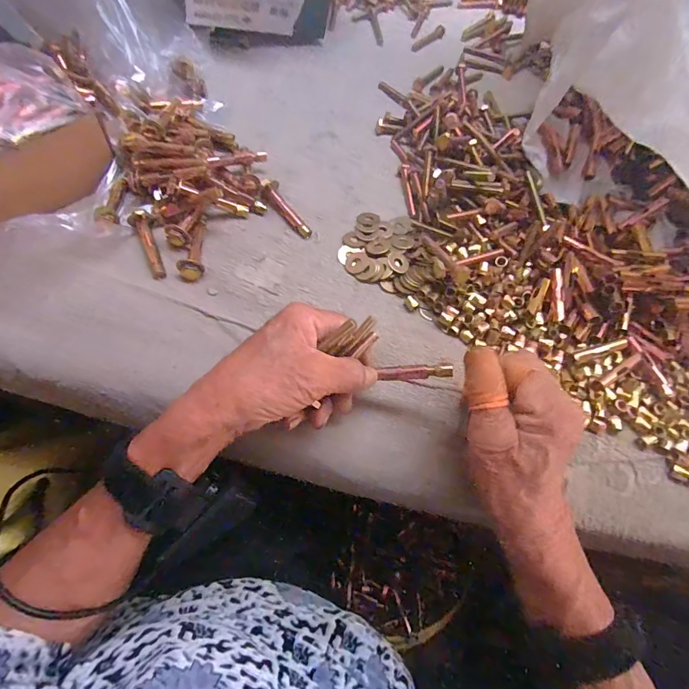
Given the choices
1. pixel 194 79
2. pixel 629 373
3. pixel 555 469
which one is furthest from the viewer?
pixel 194 79

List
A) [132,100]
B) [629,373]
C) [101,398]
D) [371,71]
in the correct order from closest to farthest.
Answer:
[101,398] < [629,373] < [132,100] < [371,71]

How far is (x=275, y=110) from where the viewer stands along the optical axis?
0.447m

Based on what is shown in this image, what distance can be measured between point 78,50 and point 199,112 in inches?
4.78

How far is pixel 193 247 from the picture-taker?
0.333 m

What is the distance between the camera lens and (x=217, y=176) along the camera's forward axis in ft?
1.203

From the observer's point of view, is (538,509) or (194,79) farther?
(194,79)

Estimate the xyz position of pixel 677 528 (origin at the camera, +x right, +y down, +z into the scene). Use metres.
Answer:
(0.237, 0.131, 0.288)

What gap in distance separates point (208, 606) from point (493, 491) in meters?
0.220

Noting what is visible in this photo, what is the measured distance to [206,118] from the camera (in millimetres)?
415

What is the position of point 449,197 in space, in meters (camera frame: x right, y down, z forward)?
(0.098, -0.137, 0.376)

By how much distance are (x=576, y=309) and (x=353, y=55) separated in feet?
1.342

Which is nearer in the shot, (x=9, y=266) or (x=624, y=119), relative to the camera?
(x=9, y=266)

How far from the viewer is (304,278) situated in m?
0.351

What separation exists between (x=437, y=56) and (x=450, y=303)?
385mm

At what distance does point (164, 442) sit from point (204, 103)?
362mm

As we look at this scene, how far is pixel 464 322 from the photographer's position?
12.87 inches

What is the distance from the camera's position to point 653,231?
0.382 m

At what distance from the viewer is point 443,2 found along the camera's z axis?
572 mm

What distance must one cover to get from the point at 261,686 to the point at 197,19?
59.4 centimetres

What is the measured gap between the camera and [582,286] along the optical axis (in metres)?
0.340

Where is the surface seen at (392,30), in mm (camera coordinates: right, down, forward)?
(62, -407, 526)

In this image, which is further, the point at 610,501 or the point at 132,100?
the point at 132,100
